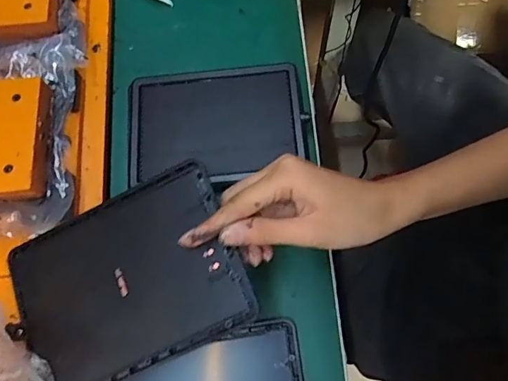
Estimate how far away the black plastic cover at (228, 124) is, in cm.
43.2
